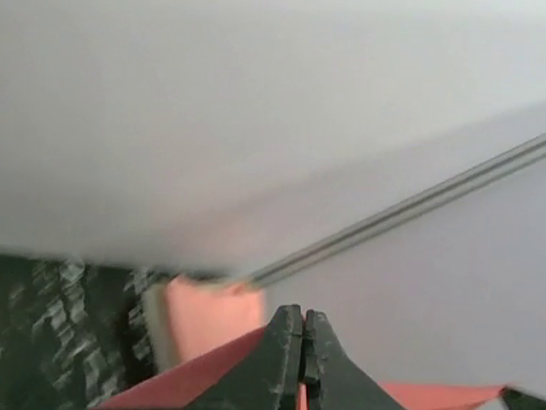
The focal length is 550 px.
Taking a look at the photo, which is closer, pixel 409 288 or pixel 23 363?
pixel 23 363

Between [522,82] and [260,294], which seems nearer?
[522,82]

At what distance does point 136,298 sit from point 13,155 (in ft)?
1.28

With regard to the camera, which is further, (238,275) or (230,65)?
(238,275)

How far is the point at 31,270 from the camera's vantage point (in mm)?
730

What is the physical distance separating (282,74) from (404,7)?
0.12m

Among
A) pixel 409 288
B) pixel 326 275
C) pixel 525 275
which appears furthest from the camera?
pixel 326 275

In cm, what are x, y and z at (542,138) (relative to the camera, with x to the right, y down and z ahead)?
(43.7, -10.8, 87.3)

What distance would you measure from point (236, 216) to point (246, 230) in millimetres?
69

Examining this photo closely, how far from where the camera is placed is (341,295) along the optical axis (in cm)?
102.4

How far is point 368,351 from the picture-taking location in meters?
0.98

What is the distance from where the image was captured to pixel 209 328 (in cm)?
86.4

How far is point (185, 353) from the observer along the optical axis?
0.80m

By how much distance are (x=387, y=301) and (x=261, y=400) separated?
36.72 inches

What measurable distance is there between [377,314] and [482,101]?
447mm

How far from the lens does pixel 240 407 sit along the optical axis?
7.7 cm

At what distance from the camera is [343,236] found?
102.6 centimetres

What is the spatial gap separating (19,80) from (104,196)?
0.762 feet

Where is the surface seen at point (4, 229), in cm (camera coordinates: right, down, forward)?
(-30.9, 2.9, 65.8)

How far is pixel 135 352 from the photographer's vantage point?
807 mm

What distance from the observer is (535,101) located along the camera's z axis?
732mm

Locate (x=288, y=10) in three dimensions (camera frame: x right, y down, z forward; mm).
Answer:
(13, -150, 438)

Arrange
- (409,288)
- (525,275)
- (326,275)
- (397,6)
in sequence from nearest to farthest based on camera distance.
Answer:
(397,6), (525,275), (409,288), (326,275)
